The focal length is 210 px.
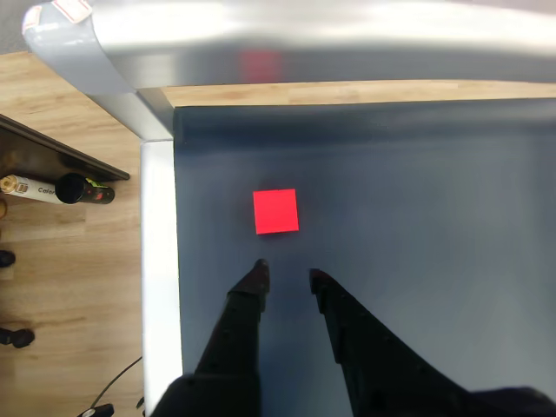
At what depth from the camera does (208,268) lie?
0.568 feet

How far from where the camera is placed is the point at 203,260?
173mm

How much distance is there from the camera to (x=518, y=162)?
206 millimetres

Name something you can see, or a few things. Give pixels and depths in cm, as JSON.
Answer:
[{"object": "red cube", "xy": [275, 211], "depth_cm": 15.1}]

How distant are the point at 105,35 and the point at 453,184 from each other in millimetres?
270

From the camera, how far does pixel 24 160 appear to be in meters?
0.606

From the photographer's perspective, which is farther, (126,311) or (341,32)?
(126,311)

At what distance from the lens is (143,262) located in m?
0.172

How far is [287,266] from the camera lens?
0.178 metres

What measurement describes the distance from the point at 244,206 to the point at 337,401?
17.3 cm

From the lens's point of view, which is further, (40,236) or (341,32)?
(40,236)

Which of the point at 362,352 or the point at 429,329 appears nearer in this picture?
the point at 362,352

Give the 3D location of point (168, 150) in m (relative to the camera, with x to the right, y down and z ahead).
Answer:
(-0.088, -0.049, 0.182)

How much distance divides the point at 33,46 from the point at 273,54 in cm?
10.8

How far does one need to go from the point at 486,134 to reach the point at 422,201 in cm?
10.1

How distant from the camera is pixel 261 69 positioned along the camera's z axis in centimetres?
11.5

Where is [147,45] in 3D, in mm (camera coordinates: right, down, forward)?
(-57, -75, 98)

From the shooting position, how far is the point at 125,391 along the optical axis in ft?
2.690
